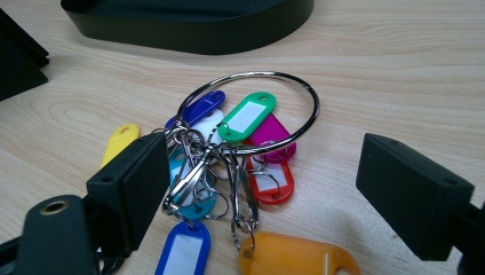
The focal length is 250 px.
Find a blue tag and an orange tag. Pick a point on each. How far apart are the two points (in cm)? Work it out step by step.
Blue tag: pixel (184, 256), depth ≈ 11.1 cm
Orange tag: pixel (285, 254), depth ≈ 10.3 cm
Difference in the image plane ≈ 4.4 cm
Depth difference = 11.1 − 10.3 = 0.8 cm
Distance = √(difference in the image plane² + depth difference²) = √(4.4² + 0.8²) = 4.5 cm
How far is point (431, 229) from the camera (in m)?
0.061
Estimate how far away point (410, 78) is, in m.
0.157
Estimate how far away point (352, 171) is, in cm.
12.6
